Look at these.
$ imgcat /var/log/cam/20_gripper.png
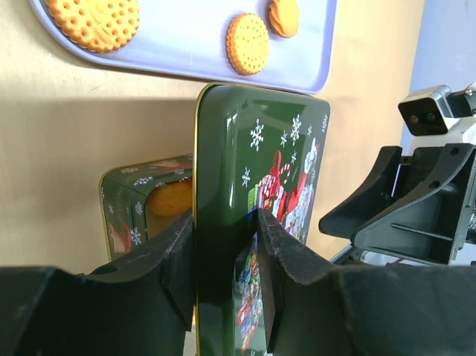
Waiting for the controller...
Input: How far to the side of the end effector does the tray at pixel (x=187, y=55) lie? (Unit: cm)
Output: left 3.3
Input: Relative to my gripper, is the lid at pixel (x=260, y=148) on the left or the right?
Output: right
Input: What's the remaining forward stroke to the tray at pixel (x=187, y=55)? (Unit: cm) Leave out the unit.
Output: 12.7
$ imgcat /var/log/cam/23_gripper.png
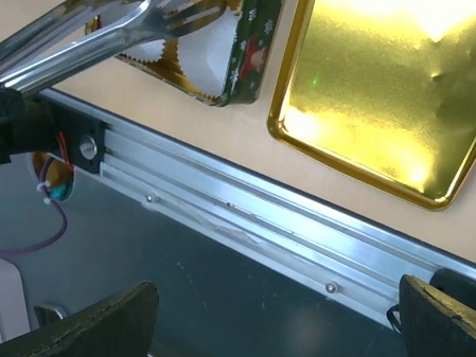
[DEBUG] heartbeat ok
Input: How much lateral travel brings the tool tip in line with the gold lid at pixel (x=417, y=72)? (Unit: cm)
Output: right 10.1
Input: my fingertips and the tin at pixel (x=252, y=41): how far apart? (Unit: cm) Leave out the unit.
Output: 25.6
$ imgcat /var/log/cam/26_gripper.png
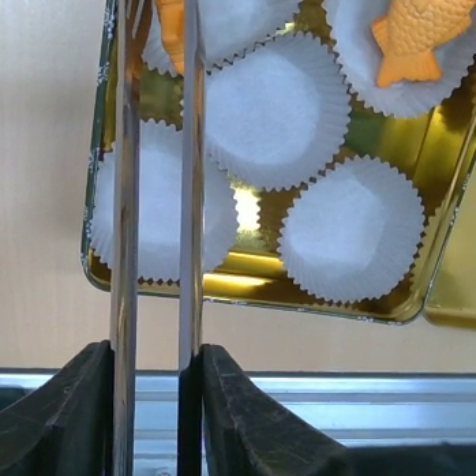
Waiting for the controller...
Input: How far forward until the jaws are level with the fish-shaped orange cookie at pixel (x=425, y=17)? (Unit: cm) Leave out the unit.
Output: 15.6
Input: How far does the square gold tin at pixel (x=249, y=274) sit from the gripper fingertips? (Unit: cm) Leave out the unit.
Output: 13.8
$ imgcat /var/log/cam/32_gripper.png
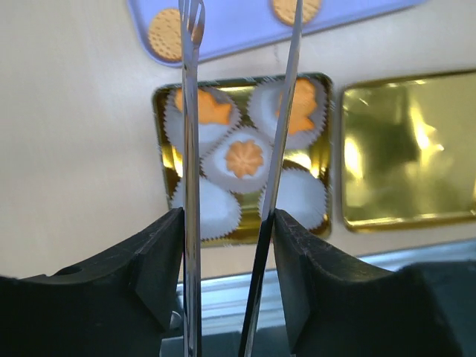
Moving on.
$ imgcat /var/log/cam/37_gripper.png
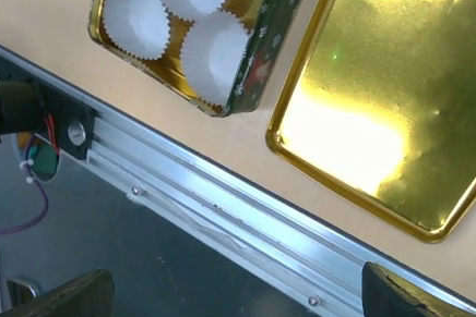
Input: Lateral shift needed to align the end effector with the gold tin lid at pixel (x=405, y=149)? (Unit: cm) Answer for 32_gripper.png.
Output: right 19.6
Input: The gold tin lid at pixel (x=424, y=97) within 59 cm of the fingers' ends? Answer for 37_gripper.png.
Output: yes
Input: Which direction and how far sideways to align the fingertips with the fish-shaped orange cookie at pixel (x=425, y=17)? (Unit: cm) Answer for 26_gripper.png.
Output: right 11.4
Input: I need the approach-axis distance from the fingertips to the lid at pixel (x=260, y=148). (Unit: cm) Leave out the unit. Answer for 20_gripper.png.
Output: 1.5
